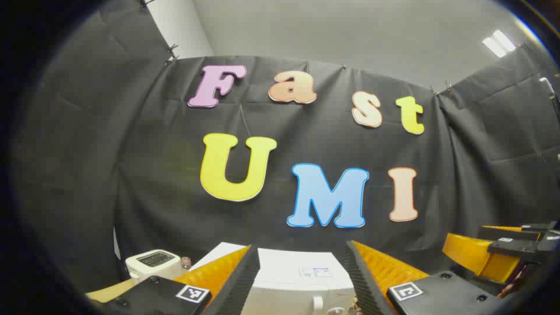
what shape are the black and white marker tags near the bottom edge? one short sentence The marker tags are square.
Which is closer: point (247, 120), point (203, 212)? That would be point (203, 212).
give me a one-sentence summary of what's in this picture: A wide-angle view past a gripper's fingers shows colorful letters spelling "Fast UMI" on a black cloth backdrop, with a white box-like object below.
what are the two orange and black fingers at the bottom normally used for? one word Gripping
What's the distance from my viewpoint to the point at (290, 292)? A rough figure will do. Estimated at 35 centimeters.
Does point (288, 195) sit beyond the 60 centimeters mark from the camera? yes
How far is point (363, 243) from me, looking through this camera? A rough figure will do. The depth is 71 centimeters.
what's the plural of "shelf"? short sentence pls The plural of "shelf" is "shelves".
